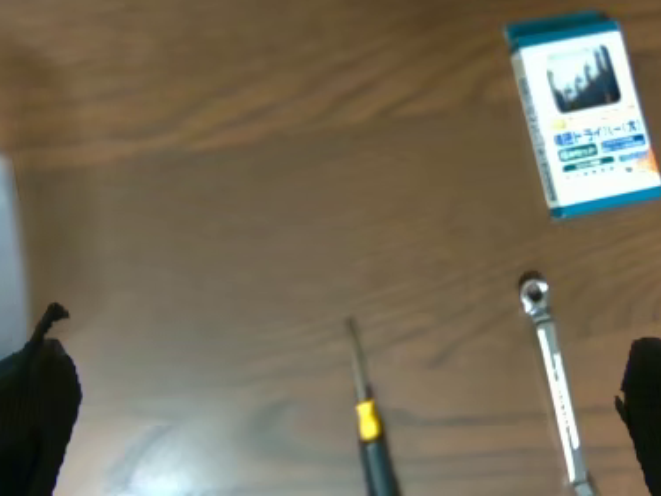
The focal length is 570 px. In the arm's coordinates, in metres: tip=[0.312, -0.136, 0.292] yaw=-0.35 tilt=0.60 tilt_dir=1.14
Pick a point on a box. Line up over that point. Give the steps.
Box: at (589, 138)
Where the gripper would land: (321, 303)
Offset right in the image ≈ 0.185 m
Offset up in the image ≈ 0.114 m
Image right, in the arm's axes = (cos(yaw), sin(yaw)) = (cos(-0.35), sin(-0.35)) = (0.939, -0.343)
Image up, in the arm's axes = (-sin(yaw), cos(yaw)) = (0.343, 0.939)
Move = offset right × image right + offset up × image up = 0.185 × (0.939, -0.343) + 0.114 × (0.343, 0.939) = (0.213, 0.044) m
New position = tip + move = (0.312, -0.136) + (0.213, 0.044) = (0.525, -0.092) m
Distance to move = √(0.213² + 0.044²) = 0.217 m
Lined up before moving (within 0.02 m)? 0.217 ≥ 0.02, so no
